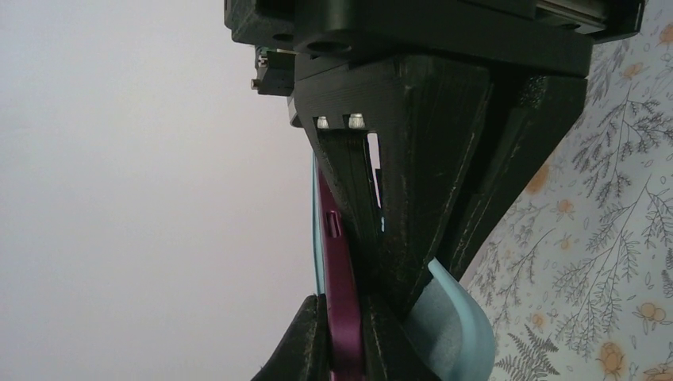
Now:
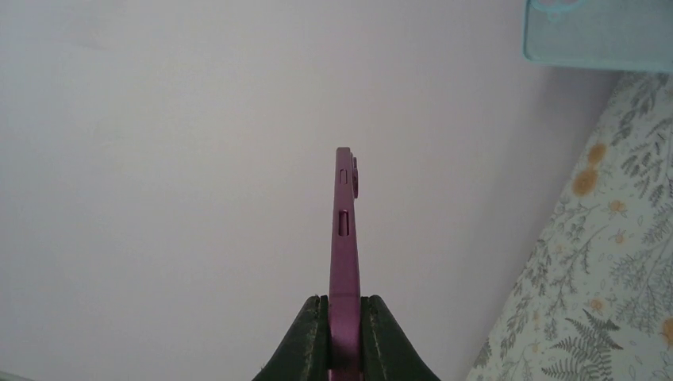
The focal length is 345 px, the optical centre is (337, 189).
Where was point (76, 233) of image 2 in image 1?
out of view
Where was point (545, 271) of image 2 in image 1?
[493, 278]
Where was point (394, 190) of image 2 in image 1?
hidden
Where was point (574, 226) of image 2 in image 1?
[524, 228]
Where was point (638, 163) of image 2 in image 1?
[588, 157]
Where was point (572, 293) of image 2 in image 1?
[516, 305]
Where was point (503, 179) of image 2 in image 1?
hidden
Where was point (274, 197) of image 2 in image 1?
[195, 194]
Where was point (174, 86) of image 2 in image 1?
[75, 69]
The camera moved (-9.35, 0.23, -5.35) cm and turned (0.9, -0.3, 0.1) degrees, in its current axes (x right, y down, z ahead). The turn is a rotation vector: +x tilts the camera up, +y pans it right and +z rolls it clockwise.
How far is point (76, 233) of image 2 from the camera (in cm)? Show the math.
Match in image 1: out of view, so can't triangulate
Estimated depth: about 52.1 cm
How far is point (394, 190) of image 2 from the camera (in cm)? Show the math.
Match in image 1: hidden, so can't triangulate
Estimated depth: about 50.3 cm
